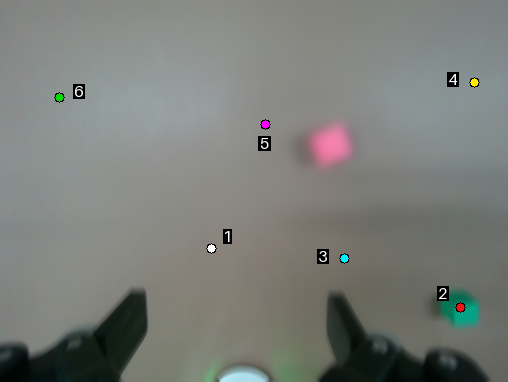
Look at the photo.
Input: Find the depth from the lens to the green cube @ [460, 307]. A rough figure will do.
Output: Roughly 0.64 meters.
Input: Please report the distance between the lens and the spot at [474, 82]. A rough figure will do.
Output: Roughly 0.60 meters.
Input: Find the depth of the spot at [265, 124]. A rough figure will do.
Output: Roughly 0.62 meters.
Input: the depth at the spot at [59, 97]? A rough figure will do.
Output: Roughly 0.62 meters.
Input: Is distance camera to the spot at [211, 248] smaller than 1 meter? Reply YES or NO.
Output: YES.
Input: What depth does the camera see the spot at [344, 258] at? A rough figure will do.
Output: Roughly 0.67 meters.
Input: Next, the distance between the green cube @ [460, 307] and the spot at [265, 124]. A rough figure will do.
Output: Roughly 0.55 meters.
